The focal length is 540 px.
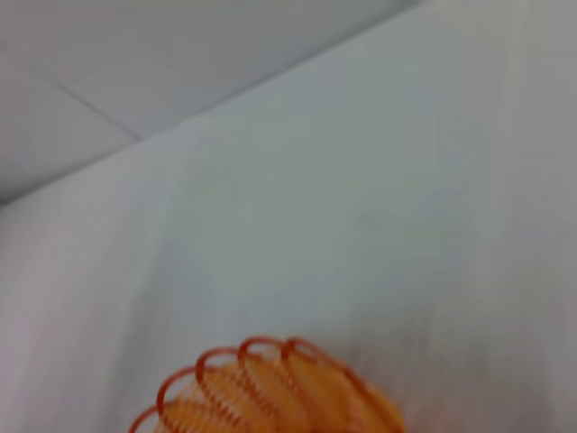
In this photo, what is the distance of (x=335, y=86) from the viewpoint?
0.415 meters

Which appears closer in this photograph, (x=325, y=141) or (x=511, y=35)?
(x=511, y=35)

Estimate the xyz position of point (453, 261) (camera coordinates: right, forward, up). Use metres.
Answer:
(0.082, 0.282, -0.022)

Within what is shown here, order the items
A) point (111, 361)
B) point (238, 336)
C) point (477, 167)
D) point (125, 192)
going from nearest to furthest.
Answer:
point (477, 167) < point (238, 336) < point (111, 361) < point (125, 192)

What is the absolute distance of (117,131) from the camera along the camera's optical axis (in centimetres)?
60.9

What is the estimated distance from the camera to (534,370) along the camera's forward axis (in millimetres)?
233

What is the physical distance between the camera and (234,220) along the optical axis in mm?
430

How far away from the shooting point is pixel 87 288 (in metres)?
0.552

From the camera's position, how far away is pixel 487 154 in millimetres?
296

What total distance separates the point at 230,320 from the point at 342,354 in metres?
0.105

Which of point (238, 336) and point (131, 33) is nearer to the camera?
point (238, 336)

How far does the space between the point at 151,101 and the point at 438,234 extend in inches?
14.08

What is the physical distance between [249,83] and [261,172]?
110 millimetres

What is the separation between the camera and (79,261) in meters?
0.591

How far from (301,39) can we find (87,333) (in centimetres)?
32.6

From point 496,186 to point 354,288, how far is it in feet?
0.316

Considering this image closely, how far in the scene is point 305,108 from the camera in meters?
0.429

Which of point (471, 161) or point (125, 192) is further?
point (125, 192)

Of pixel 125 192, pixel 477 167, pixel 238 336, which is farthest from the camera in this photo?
pixel 125 192

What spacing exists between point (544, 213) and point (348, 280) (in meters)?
0.114

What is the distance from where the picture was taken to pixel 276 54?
46.0 cm

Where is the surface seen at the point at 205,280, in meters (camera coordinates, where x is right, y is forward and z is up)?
(-0.069, 0.423, -0.048)

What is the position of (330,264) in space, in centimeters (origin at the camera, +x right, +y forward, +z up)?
(2.2, 33.9, -2.9)
